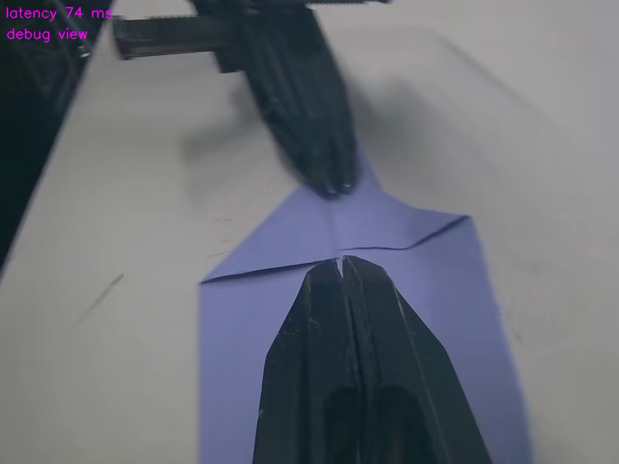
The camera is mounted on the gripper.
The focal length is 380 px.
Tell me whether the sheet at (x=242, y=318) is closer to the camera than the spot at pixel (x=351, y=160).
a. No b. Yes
b
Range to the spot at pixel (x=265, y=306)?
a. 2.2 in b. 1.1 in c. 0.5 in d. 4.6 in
d
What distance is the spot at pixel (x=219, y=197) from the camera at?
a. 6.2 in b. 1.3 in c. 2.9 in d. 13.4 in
a
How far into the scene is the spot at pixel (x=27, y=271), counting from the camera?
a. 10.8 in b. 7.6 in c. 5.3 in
c
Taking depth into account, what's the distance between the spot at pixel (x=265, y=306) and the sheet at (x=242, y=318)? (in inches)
0.3 in
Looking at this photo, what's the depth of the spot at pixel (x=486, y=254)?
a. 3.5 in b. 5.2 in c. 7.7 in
b
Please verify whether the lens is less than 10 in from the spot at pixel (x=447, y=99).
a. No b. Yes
b
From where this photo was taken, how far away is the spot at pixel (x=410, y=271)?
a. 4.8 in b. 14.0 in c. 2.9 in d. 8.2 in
a
